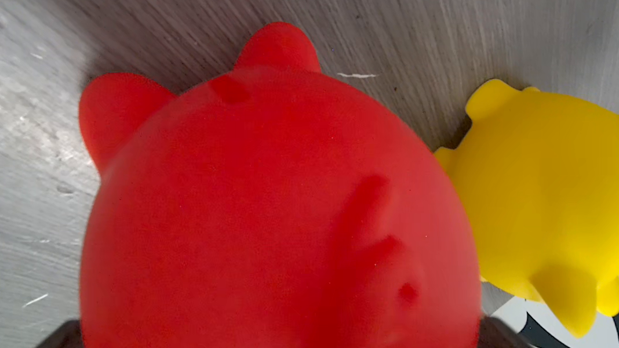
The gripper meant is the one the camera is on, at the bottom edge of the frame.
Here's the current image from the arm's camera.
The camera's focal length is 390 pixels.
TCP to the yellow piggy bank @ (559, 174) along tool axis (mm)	95
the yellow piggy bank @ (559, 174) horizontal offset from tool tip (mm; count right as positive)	138
